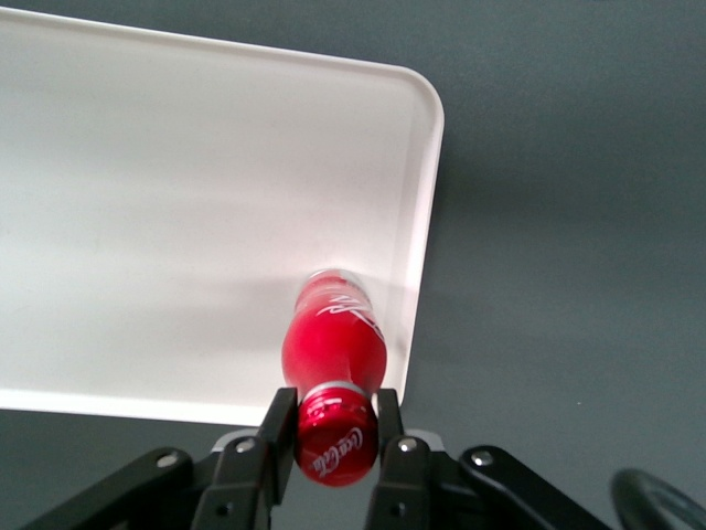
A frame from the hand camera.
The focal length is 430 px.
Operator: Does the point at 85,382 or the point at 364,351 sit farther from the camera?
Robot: The point at 85,382.
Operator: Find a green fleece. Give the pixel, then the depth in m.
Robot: Not in view.
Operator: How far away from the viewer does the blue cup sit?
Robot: Not found.
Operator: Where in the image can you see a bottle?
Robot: 332,342
